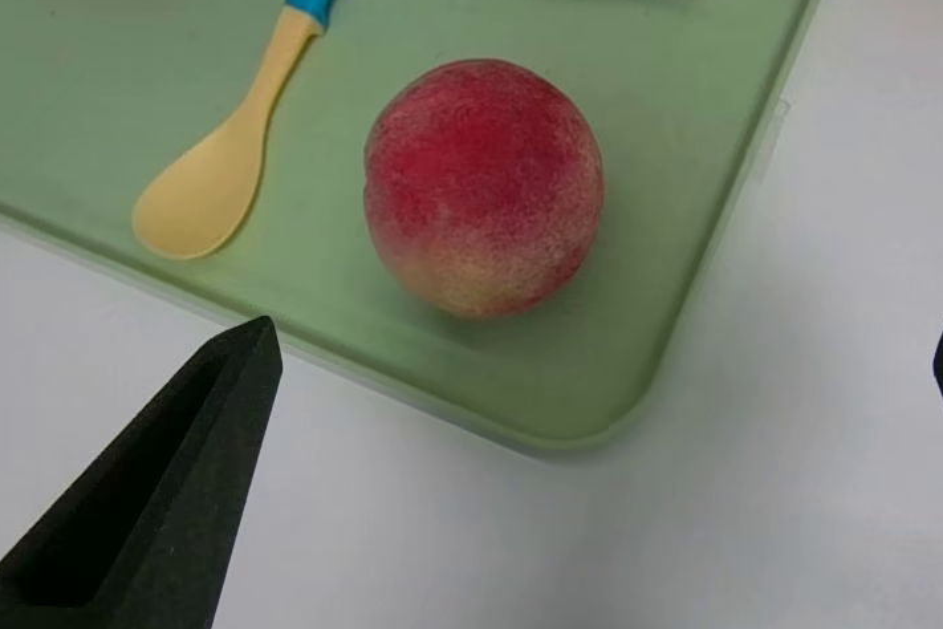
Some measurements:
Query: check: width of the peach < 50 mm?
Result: No
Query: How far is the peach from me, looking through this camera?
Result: Roughly 228 mm
